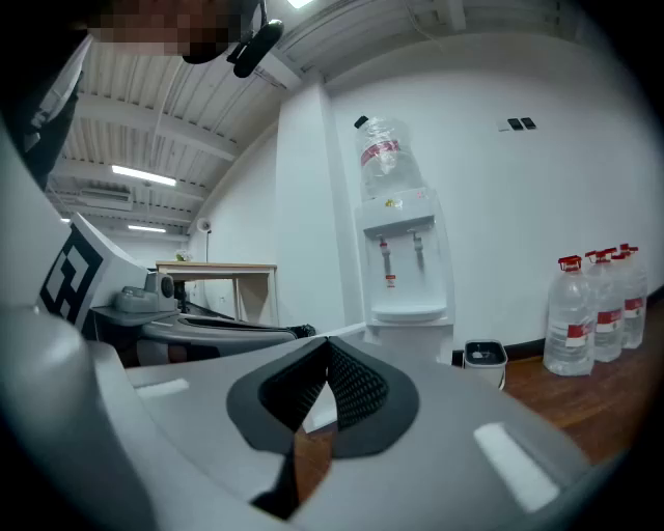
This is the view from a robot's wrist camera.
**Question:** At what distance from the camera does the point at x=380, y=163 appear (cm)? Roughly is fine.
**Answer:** 55 centimetres

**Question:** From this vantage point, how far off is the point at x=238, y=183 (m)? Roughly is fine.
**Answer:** 2.19 metres

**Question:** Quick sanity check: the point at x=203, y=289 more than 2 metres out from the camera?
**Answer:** Yes

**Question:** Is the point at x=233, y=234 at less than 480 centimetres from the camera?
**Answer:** Yes

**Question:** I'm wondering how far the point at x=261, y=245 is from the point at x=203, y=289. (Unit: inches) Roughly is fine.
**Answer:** 98 inches

